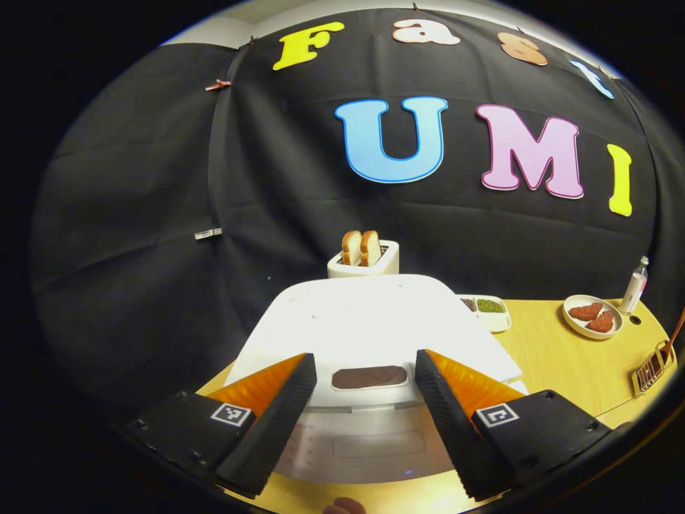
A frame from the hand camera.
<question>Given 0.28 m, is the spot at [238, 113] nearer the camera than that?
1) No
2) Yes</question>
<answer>1) No</answer>
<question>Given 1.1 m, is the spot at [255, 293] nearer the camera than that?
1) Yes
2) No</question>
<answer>1) Yes</answer>
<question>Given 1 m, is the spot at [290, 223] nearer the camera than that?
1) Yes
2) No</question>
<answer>1) Yes</answer>
